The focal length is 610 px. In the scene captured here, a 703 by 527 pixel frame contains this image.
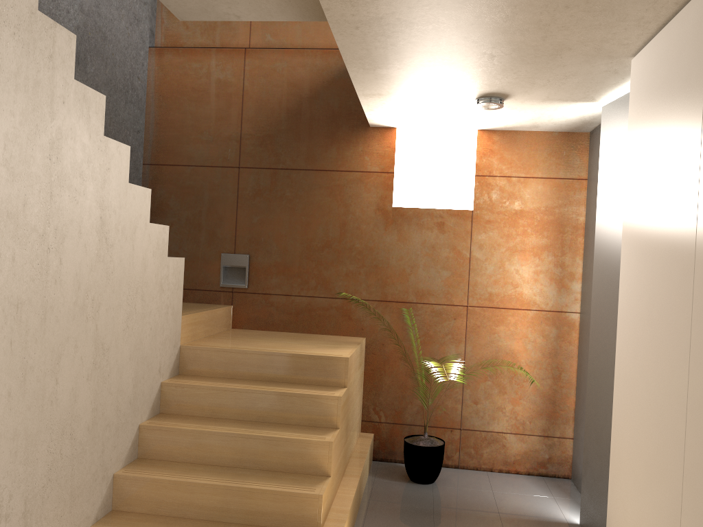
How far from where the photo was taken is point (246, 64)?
15.5 feet

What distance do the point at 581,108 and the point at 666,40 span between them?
136 cm

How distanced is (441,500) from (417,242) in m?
1.81

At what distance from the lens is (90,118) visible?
264 centimetres

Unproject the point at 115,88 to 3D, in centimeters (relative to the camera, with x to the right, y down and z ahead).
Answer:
(-169, -125, 437)

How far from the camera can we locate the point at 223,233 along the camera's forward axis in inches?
187

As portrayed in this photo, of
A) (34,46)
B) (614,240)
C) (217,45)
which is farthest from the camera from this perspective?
(217,45)

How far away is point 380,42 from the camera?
112 inches

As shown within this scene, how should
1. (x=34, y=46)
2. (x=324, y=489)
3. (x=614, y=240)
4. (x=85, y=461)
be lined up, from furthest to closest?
(x=614, y=240) → (x=324, y=489) → (x=85, y=461) → (x=34, y=46)

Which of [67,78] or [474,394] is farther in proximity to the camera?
[474,394]

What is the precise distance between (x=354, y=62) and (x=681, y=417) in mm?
2200

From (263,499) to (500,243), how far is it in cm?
254

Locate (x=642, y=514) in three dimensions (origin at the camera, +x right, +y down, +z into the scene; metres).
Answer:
(1.16, 0.99, 2.41)

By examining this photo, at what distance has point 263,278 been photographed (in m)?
4.71

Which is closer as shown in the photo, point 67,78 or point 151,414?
point 67,78

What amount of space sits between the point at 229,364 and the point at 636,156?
8.20ft

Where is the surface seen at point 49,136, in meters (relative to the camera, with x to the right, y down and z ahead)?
(-1.17, -0.49, 2.37)

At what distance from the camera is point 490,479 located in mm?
4324

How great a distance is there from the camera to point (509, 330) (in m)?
4.49

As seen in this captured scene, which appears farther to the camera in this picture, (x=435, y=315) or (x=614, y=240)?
(x=435, y=315)

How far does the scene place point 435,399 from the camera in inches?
179

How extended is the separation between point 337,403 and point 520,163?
229 centimetres

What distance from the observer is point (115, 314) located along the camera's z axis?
2.95 metres
